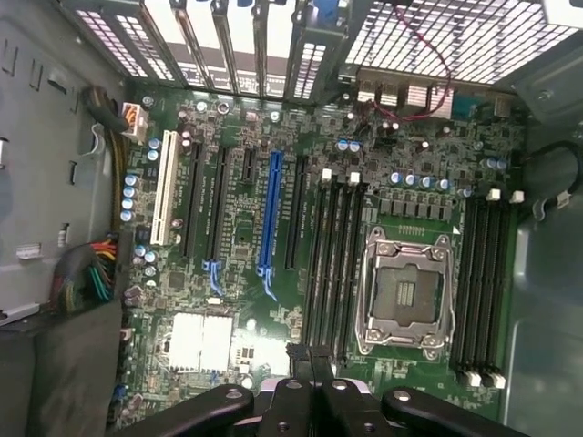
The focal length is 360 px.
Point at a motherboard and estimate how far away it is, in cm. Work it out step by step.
Pixel: (314, 227)
Endpoints: (135, 256), (510, 273)
Span in pixels = √((510 − 135)² + (273 − 256)²) = 375 px
Physical span ≈ 30.4 cm
Distance = focal length × physical span ÷ span in pixels = 360 × 30.4 ÷ 375 = 29.2 cm
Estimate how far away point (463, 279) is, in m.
0.291
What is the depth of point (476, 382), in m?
0.276
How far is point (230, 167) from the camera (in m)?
0.283
